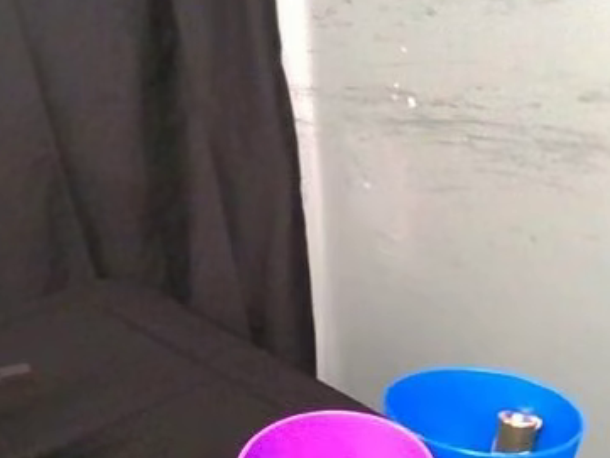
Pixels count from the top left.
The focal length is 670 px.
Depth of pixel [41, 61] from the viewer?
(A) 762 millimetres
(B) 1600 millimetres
(A)
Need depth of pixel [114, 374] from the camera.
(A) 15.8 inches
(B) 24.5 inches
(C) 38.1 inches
(B)
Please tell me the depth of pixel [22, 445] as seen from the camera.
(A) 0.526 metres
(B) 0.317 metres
(A)
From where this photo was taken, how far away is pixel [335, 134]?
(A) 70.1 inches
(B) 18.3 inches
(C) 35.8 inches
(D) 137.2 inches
(C)
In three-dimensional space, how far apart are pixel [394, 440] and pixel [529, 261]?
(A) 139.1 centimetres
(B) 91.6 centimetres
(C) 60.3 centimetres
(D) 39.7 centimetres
(C)
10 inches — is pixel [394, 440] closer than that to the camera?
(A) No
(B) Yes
(B)
